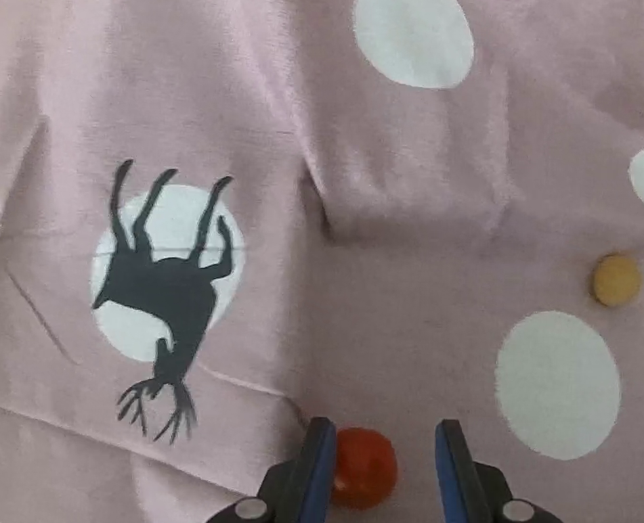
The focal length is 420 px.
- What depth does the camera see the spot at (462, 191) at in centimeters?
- approx. 17.0 cm
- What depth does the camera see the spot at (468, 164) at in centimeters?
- approx. 17.2 cm
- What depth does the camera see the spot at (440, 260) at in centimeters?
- approx. 18.2 cm
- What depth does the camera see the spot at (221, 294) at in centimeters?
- approx. 15.2 cm
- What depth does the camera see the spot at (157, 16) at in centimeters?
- approx. 15.2 cm
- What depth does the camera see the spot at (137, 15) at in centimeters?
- approx. 15.1 cm
